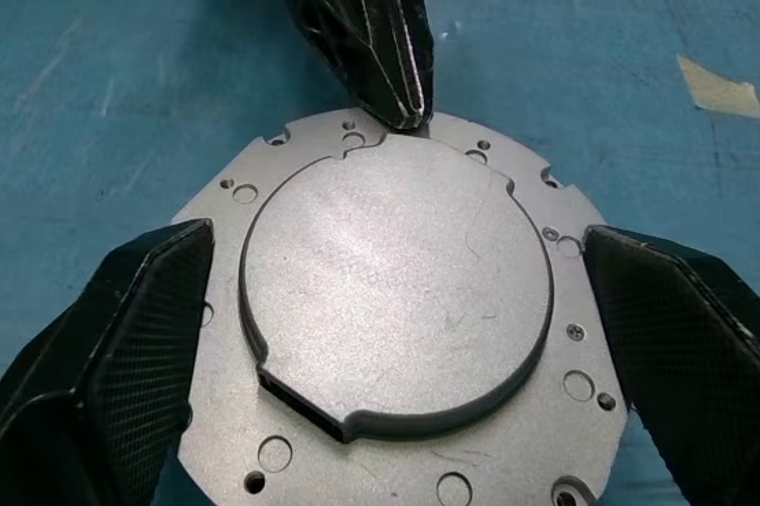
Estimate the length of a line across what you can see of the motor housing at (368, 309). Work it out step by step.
Real size ≈ 6.7 cm
Opposite edges: (210, 310), (597, 308)
Size in the image = sqrt((597 - 210)^2 + (310 - 308)^2) = 387 px
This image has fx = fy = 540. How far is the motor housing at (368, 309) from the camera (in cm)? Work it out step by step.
Distance = focal length * real size / size in the image = 540 * 6.7 / 387 = 9.3 cm
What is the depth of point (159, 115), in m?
0.161
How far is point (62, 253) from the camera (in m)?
0.135
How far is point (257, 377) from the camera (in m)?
0.083
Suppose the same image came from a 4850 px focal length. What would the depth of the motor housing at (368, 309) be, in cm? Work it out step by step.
Distance = focal length * real size / size in the image = 4850 * 6.7 / 387 = 84.0 cm
